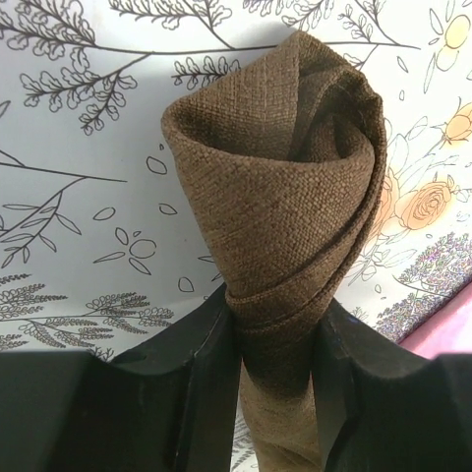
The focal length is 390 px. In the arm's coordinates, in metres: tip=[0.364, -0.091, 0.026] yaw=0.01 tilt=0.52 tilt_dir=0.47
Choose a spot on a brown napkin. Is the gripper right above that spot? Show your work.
Brown napkin: at (278, 147)
Where the gripper would land: (265, 272)
Error right in the picture ≈ -0.006 m (measured parallel to the ground, though from here the point appears right of the landing spot)
Error up in the picture ≈ 0.065 m
Picture right, in the arm's axes = (cos(yaw), sin(yaw)) = (cos(0.01), sin(0.01)) = (1.000, 0.010)
Picture up, in the arm's axes = (-sin(yaw), cos(yaw)) = (-0.010, 1.000)
Move = error right × picture right + error up × picture up = -0.006 × (1.000, 0.010) + 0.065 × (-0.010, 1.000) = (-0.007, 0.065) m
New position = tip + move = (0.364, -0.091) + (-0.007, 0.065) = (0.357, -0.026) m
Distance to move = √((-0.007)² + 0.065²) = 0.065 m
Lined up (within 0.02 m)? 0.065 ≥ 0.02, so no
